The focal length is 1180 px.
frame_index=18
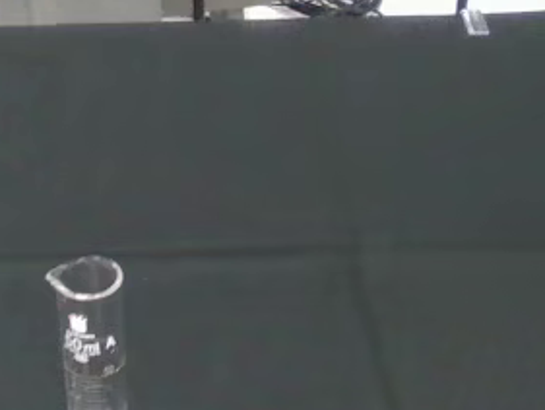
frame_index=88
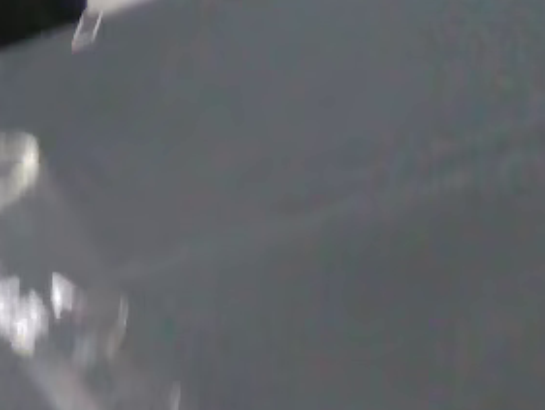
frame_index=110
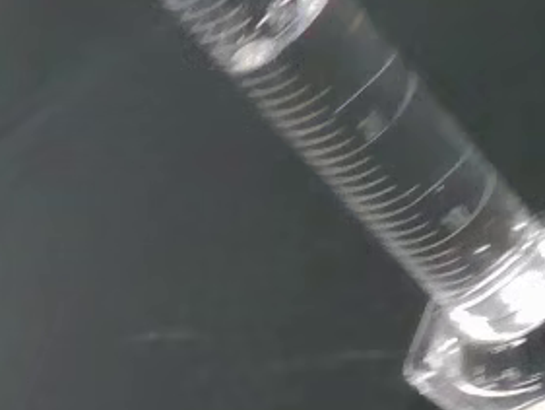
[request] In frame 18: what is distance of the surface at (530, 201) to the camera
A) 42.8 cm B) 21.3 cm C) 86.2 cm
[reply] C
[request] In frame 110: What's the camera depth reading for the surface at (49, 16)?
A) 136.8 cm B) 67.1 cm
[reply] B
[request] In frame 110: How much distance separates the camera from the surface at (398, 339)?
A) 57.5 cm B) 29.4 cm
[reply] B
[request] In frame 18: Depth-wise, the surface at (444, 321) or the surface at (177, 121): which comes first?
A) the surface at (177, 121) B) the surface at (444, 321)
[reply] B
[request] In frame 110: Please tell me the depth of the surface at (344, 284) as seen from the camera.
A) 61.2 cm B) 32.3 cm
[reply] B
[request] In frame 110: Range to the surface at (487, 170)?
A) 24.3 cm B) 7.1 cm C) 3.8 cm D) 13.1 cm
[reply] A
